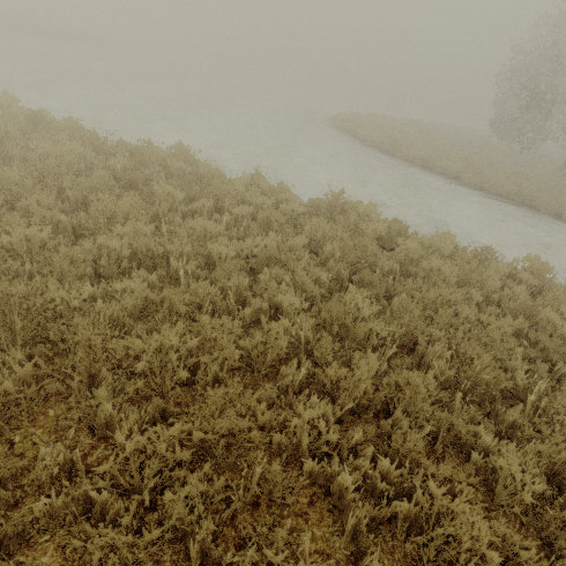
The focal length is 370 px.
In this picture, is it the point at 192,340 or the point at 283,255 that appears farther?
the point at 283,255

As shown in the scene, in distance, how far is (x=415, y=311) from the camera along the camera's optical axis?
15.8ft

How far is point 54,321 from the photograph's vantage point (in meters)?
4.32

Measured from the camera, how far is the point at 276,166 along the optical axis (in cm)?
1263

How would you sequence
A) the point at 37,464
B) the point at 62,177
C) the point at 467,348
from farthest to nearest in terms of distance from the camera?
the point at 62,177 > the point at 467,348 > the point at 37,464

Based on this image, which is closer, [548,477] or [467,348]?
[548,477]

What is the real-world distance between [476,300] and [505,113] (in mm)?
24881

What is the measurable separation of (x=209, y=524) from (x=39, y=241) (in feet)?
15.1

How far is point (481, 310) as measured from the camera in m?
5.97

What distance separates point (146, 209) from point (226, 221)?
151 cm

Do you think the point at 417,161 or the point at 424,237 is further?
the point at 417,161

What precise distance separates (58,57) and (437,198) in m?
26.5

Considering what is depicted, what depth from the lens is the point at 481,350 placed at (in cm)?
442

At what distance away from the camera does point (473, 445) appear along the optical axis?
3.69 metres

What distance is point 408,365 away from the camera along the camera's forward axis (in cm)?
470

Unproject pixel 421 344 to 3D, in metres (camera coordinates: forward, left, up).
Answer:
(4.63, -1.78, -0.78)

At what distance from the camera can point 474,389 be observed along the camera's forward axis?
14.4 feet

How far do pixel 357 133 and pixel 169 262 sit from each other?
18068 mm

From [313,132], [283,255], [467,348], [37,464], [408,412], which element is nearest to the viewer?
[37,464]

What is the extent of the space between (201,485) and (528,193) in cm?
1646
